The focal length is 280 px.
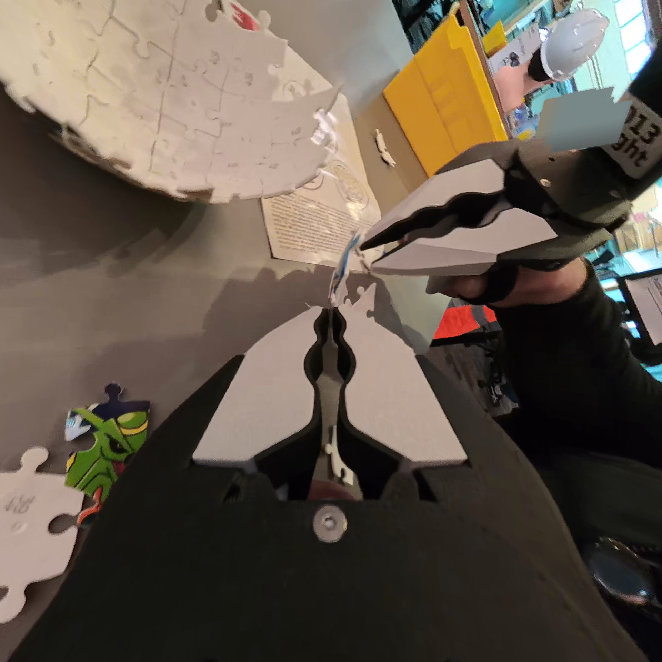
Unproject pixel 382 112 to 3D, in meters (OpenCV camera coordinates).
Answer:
(0.071, -0.303, 0.385)

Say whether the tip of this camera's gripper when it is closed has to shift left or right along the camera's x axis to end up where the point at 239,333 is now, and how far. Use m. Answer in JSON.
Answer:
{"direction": "left", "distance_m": 0.049}

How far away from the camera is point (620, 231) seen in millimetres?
4646

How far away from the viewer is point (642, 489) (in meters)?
0.206

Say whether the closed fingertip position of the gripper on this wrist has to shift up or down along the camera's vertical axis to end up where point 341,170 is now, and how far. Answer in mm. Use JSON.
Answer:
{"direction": "up", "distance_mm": 142}

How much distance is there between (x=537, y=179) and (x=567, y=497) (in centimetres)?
23.5

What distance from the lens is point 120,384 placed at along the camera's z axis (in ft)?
0.352

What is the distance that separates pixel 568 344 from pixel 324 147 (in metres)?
0.290

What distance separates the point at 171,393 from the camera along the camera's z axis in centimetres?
11.9

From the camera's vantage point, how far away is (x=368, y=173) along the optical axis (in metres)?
0.308

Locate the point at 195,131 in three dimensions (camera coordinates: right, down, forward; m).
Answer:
(-0.073, -0.108, 0.150)

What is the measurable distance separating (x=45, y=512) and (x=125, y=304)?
0.239 feet

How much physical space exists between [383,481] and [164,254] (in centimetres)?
13.3

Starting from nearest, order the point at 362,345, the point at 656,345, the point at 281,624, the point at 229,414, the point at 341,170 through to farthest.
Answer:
the point at 281,624 → the point at 229,414 → the point at 362,345 → the point at 341,170 → the point at 656,345

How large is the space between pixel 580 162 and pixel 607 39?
7.198 metres

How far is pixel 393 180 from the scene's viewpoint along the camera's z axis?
14.07 inches

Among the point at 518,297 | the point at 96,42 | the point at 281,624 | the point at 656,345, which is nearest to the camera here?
the point at 281,624

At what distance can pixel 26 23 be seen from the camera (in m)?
0.101

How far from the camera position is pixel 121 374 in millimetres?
108

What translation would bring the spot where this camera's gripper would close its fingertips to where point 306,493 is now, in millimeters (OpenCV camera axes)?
(-14, 101, 12)

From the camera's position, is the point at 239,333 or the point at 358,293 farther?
the point at 358,293

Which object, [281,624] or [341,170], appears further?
[341,170]

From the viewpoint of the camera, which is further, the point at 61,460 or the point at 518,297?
the point at 518,297

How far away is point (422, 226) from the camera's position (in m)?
0.168

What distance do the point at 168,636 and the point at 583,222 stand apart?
224 mm

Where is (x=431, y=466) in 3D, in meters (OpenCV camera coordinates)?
(0.022, 0.030, 0.062)

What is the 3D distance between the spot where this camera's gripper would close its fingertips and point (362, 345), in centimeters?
4.8
